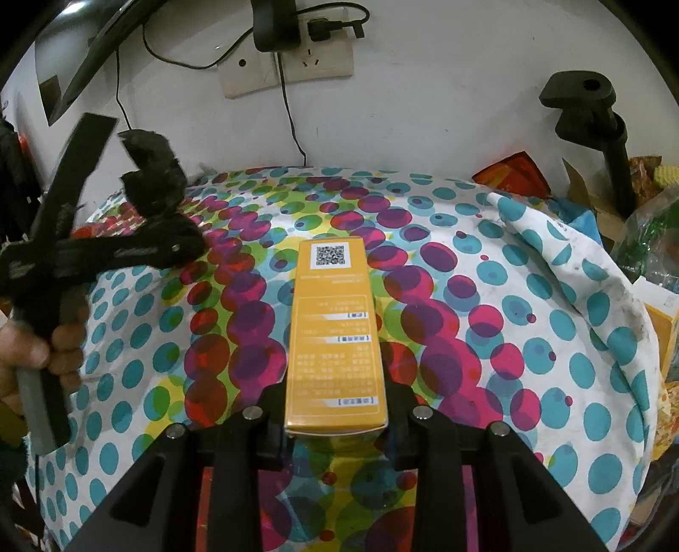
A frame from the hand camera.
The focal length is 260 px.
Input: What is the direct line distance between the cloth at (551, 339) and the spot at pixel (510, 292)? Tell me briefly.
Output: It's about 4.4cm.
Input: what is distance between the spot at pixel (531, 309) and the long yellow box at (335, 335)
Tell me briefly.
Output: Just about 13.9cm.
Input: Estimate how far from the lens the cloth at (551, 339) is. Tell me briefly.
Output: Estimated at 11.8cm.
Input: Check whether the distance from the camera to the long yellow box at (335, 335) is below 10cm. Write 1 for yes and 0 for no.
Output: 1
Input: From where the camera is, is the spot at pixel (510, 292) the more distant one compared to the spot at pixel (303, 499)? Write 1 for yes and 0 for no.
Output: 1
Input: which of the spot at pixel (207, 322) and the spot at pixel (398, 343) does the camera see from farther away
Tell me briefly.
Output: The spot at pixel (207, 322) sits farther back.
